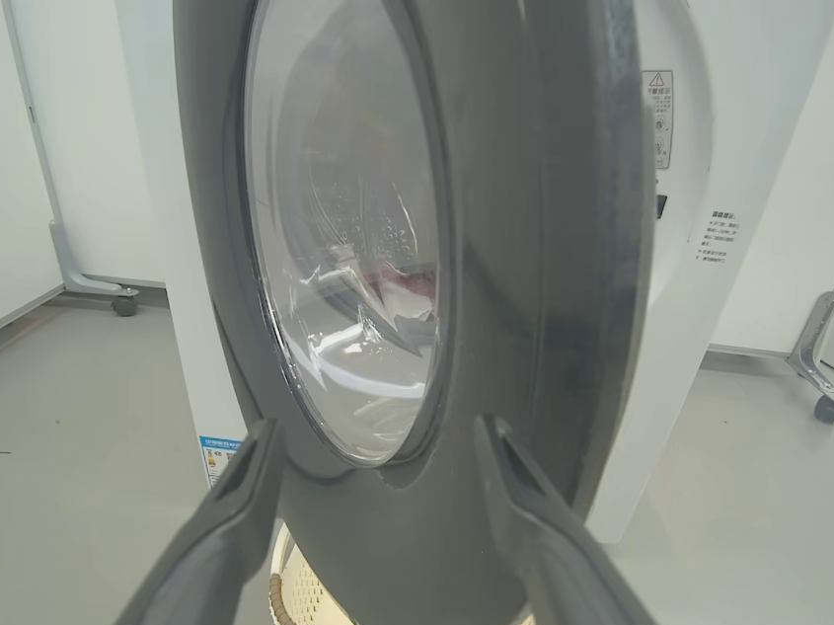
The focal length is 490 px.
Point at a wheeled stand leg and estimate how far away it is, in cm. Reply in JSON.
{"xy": [829, 408], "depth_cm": 89.8}
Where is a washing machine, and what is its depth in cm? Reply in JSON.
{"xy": [474, 200], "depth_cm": 12.0}
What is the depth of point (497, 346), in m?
0.127
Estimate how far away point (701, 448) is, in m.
0.819
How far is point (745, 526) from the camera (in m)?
0.668
